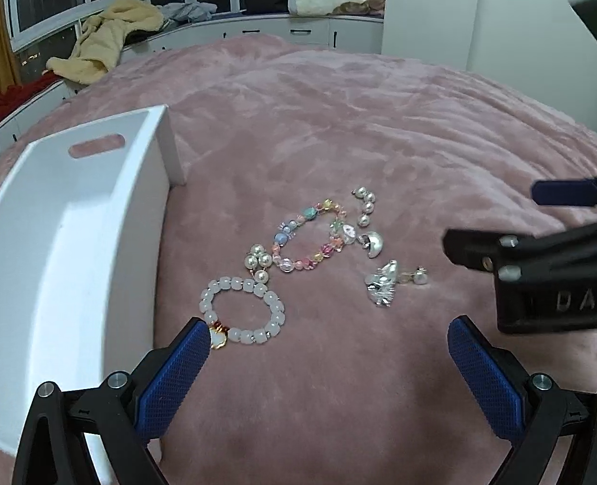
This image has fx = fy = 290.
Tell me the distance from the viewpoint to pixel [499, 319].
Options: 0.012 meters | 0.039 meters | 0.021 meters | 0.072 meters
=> 0.072 meters
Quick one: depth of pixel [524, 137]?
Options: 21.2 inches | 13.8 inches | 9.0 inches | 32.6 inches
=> 13.8 inches
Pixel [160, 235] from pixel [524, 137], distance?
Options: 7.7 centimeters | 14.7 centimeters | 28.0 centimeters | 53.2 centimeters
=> 53.2 centimeters
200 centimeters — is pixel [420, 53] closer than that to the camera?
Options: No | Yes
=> Yes
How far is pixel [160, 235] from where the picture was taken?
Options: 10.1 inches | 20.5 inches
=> 10.1 inches
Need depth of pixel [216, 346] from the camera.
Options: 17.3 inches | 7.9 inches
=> 7.9 inches
